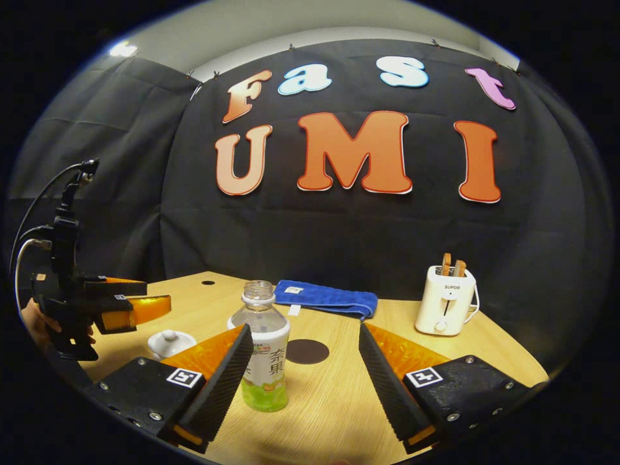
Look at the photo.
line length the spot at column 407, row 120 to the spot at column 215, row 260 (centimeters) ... 89.0
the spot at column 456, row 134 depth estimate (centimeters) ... 42.6
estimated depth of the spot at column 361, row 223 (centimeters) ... 57.1
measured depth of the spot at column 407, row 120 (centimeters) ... 47.7
